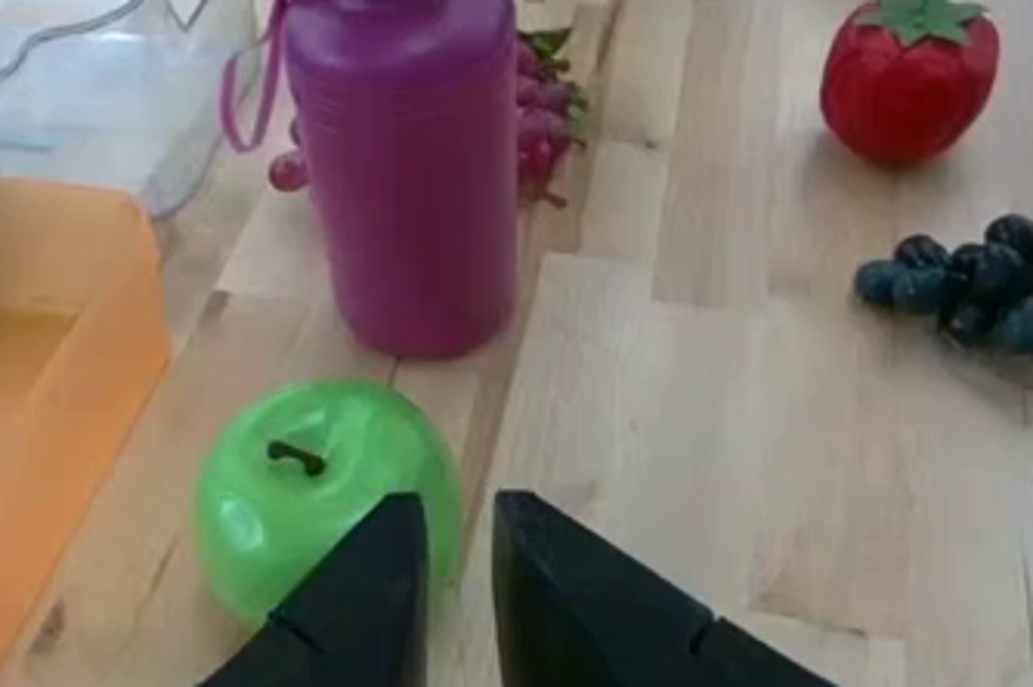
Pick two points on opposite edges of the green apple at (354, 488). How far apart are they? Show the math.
Physical size ≈ 7.2 cm
Endpoints: (200, 519), (452, 469)
Apparent size = sqrt((452 - 200)^2 + (519 - 469)^2) = 257 px
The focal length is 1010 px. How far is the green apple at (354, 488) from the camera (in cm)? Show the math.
Distance = focal length * physical size / apparent size = 1010 * 7.2 / 257 = 28.3 cm
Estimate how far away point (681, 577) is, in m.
0.32
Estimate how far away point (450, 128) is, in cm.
30.2
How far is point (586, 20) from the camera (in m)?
0.52
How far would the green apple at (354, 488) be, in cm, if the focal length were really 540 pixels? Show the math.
Distance = focal length * physical size / apparent size = 540 * 7.2 / 257 = 15.1 cm
